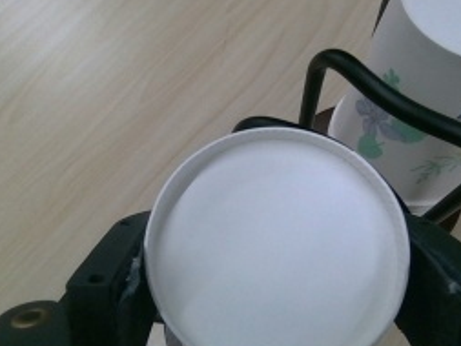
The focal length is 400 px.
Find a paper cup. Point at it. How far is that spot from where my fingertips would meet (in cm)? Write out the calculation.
Where the fingertips would meet: at (267, 239), depth ≈ 11.4 cm
Paper cup: at (277, 255), depth ≈ 8.3 cm
Forward = object depth − fingertip depth = 8.3 − 11.4 = -3.1 cm
Right of the fingertips ≈ 0.0 cm
Down from the fingertips ≈ 0.1 cm
Straight-line distance = √(forward² + right² + down²) = √((-3.1)² + 0.0² + 0.1²) = 3.1 cm
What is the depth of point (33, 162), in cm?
27.1
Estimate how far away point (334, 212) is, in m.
0.09
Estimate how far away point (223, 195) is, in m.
0.09
